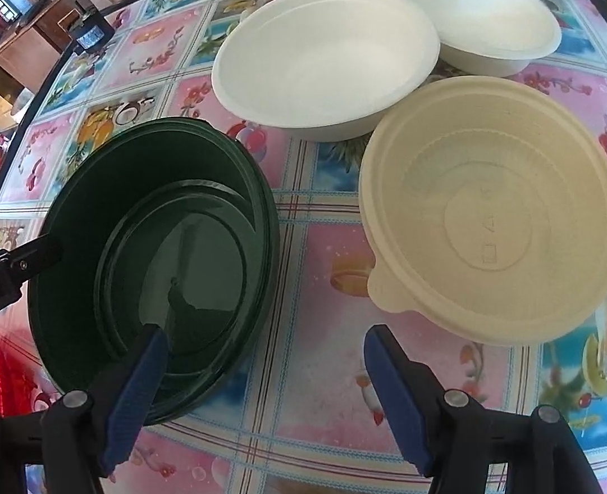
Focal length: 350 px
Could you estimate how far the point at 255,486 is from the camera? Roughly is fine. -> 6 in
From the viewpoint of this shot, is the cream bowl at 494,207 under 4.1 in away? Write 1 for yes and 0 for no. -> 0
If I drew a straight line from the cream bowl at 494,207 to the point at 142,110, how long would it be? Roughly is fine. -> 12 in
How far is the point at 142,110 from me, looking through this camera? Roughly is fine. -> 12 in
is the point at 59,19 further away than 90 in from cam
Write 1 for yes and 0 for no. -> 0
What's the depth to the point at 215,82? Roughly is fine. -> 8 in
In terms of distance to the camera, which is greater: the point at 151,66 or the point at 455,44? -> The point at 151,66
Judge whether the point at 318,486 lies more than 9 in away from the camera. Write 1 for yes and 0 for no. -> 0
